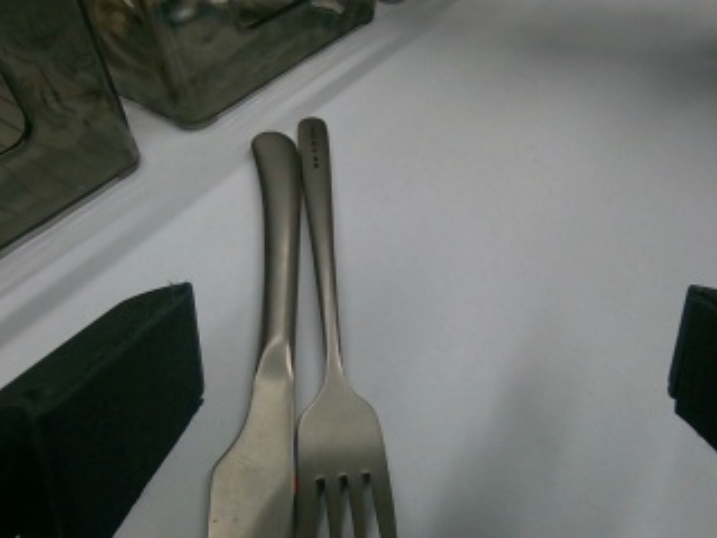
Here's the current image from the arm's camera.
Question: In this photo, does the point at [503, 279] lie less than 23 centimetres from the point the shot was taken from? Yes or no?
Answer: Yes

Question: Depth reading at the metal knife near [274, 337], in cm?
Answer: 15.0

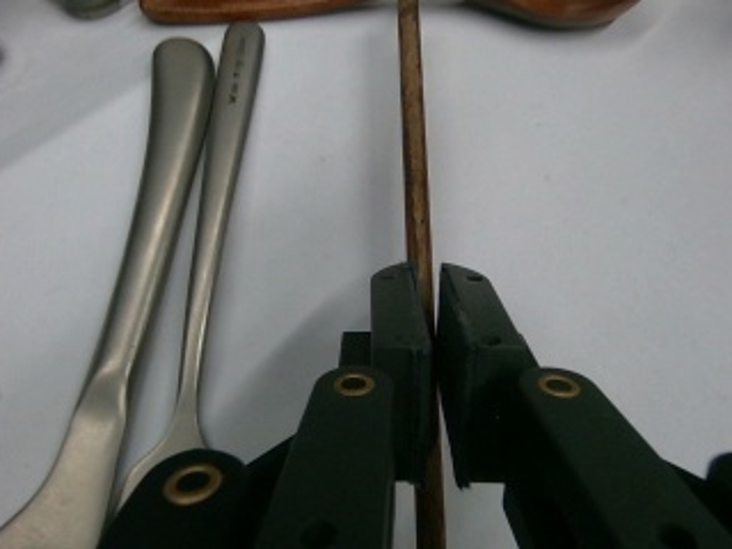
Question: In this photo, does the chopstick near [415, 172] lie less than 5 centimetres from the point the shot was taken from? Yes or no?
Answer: No

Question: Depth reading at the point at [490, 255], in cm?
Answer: 13.9

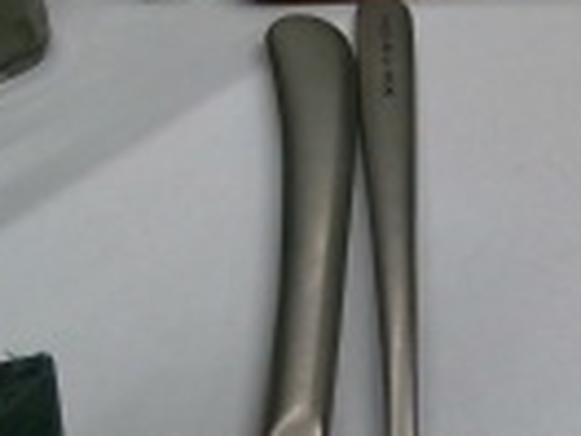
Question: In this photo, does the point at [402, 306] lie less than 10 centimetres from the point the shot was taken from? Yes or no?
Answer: No

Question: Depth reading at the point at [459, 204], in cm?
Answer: 18.8

